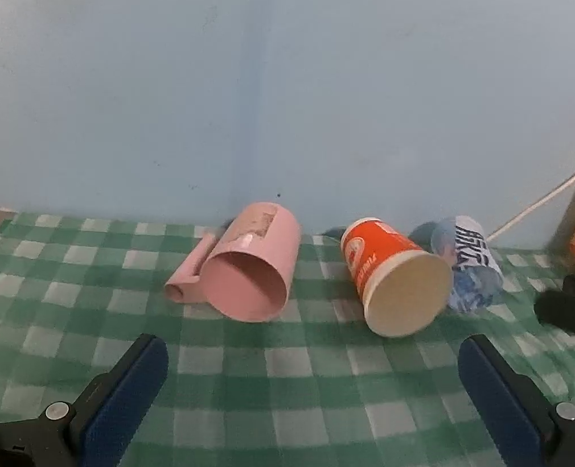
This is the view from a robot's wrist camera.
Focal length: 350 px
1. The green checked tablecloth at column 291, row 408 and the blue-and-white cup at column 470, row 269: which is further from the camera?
blue-and-white cup
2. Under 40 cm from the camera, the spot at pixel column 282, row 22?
Yes.
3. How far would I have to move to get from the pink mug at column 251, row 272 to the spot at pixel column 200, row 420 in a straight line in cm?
14.8
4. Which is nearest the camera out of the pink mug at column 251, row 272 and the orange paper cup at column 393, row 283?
orange paper cup
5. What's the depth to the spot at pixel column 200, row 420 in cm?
21.2
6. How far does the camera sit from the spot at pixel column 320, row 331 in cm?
30.2
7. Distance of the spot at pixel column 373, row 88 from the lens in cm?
34.3
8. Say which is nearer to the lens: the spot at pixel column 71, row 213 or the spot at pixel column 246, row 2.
spot at pixel column 246, row 2
